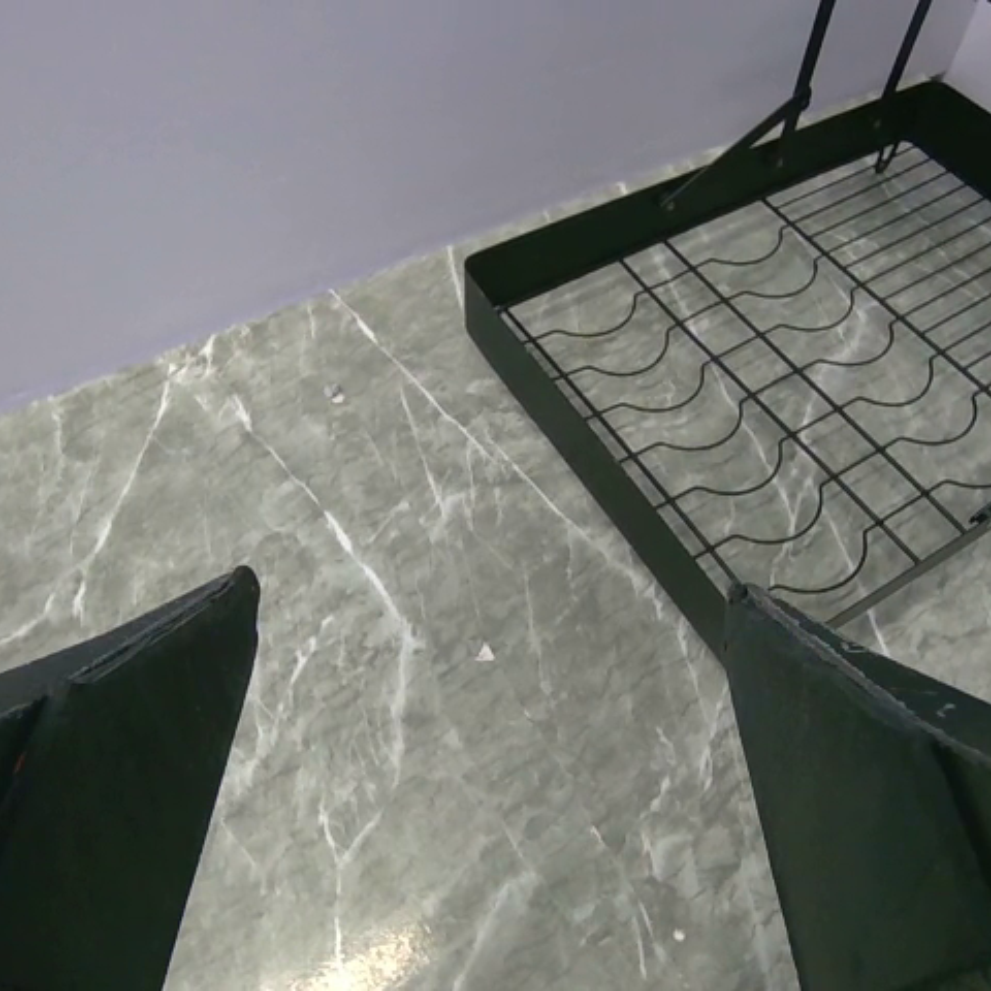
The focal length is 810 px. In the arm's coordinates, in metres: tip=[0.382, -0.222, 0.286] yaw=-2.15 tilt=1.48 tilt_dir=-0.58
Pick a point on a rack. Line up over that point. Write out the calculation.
Rack: pixel (816, 356)
Spot straight below the gripper: (498, 868)
Offset right in the image: about 0.196 m
Offset up in the image: about 0.300 m
Image right, in the arm's axes = (cos(yaw), sin(yaw)) = (cos(-2.15), sin(-2.15)) = (-0.547, -0.837)
Image up, in the arm's axes = (-sin(yaw), cos(yaw)) = (0.837, -0.547)
Move = offset right * image right + offset up * image up = 0.196 * (-0.547, -0.837) + 0.300 * (0.837, -0.547) = (0.144, -0.328) m
New position = tip + move = (0.382, -0.222) + (0.144, -0.328) = (0.526, -0.550) m
Length of the move = sqrt(0.144^2 + (-0.328)^2) = 0.358 m
Lined up before moving (within 0.02 m)? 0.358 >= 0.02, so no
